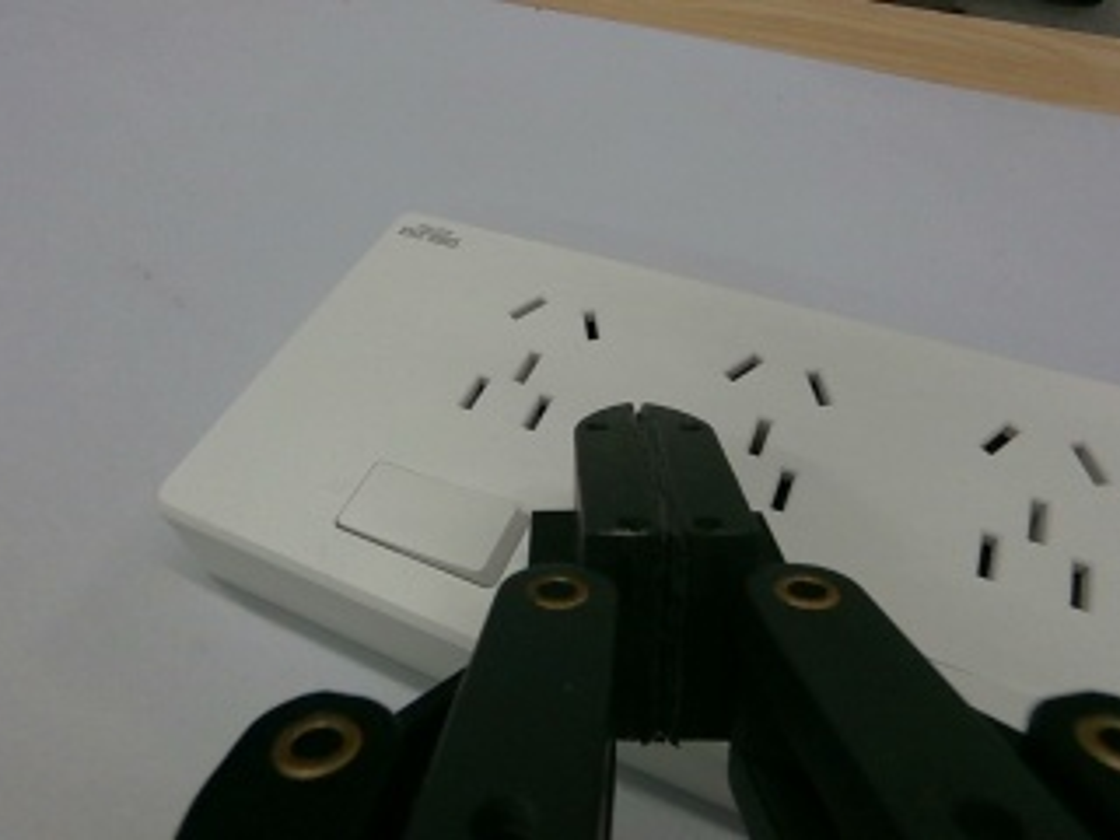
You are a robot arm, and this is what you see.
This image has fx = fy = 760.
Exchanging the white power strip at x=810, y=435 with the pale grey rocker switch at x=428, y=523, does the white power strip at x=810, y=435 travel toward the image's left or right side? left
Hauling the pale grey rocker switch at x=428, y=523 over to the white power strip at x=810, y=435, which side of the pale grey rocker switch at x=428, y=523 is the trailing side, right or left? left
